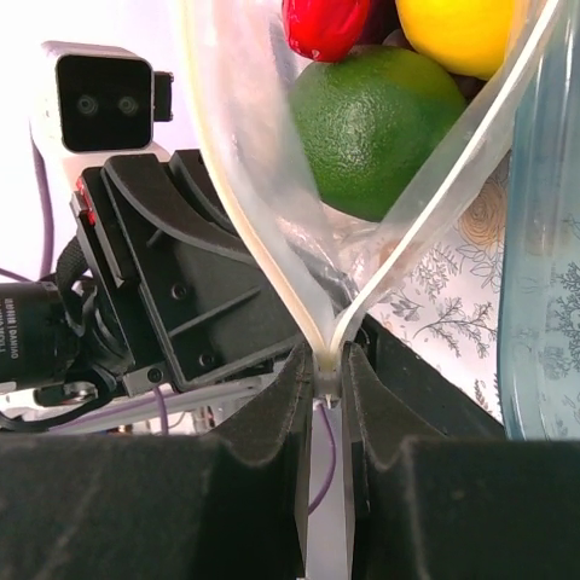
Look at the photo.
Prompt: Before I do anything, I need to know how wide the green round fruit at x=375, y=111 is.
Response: 5.8 cm

